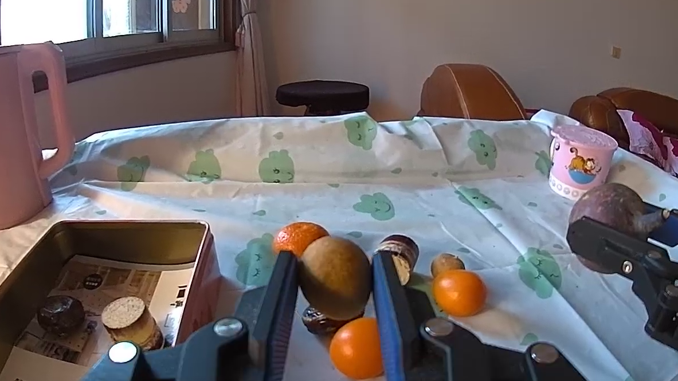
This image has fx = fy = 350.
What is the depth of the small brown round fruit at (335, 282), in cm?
12.0
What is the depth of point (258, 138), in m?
0.442
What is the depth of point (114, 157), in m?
0.398
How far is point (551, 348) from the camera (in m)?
0.063
